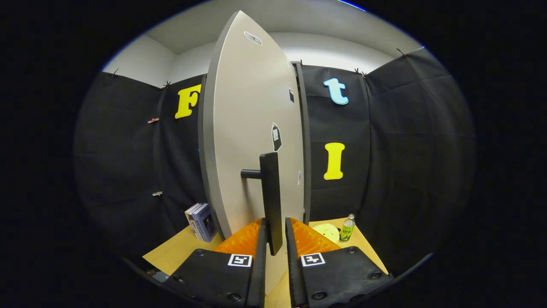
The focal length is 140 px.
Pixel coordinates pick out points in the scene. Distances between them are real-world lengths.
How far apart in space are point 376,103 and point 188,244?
1708 mm

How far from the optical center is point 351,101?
887mm

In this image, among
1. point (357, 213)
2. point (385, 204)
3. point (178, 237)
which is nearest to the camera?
point (178, 237)

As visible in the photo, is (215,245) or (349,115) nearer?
(215,245)

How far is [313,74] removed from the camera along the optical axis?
0.863 meters

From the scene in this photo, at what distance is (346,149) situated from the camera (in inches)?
37.18

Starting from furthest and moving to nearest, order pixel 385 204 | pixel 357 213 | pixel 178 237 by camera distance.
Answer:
pixel 357 213, pixel 385 204, pixel 178 237

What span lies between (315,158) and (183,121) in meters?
1.059

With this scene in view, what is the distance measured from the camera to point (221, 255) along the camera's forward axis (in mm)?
61

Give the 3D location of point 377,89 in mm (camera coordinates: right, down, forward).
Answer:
(801, -642, 765)

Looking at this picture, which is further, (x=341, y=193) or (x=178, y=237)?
(x=341, y=193)

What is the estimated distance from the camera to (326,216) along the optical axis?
1.012 meters

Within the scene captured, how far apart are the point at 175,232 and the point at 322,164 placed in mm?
1481

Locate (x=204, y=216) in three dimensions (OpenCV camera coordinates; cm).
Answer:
(-38.1, 34.8, 61.3)

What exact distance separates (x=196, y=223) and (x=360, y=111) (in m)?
1.389

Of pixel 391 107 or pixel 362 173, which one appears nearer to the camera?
pixel 391 107

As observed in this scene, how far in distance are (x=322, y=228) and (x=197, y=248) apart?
0.680 metres

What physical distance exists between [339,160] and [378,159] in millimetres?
341

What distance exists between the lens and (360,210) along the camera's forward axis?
1.021m

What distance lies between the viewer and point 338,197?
0.994 m

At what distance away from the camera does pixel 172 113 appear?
86.9cm

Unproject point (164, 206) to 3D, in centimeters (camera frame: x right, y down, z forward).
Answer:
(-99.2, 47.5, 87.7)

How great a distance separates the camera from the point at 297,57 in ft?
2.910
